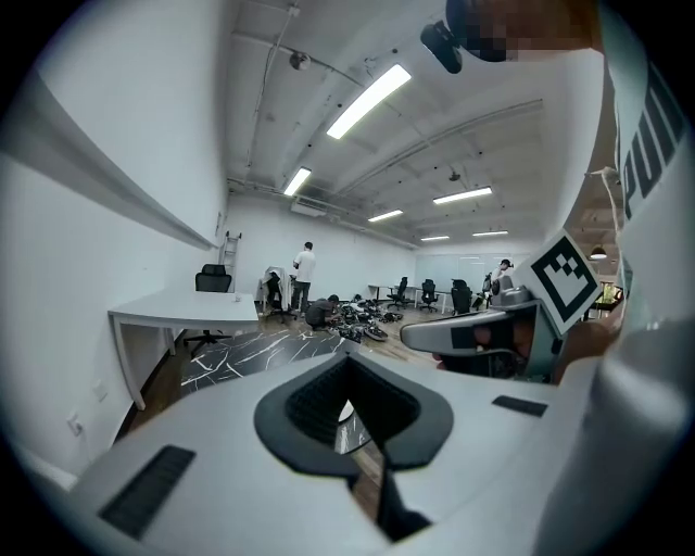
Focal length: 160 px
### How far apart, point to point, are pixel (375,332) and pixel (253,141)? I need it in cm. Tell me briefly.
Straight line: 403 cm.

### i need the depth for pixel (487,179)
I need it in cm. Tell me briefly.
About 270 cm.

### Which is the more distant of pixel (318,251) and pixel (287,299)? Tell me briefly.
Farther: pixel (318,251)

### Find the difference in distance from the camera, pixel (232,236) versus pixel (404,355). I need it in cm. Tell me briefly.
Estimated 157 cm.

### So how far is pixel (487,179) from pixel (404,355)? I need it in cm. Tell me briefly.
About 410 cm.

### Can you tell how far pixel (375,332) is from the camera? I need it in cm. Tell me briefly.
It's roughly 273 cm from the lens.

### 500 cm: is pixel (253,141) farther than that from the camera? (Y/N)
N

